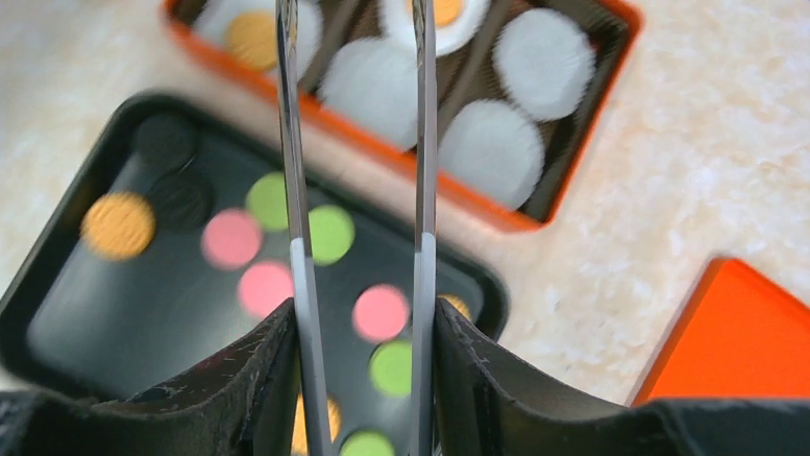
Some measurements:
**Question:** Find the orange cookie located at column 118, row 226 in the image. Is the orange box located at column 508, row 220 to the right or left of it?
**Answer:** right

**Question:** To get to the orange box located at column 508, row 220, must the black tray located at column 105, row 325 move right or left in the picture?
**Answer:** right

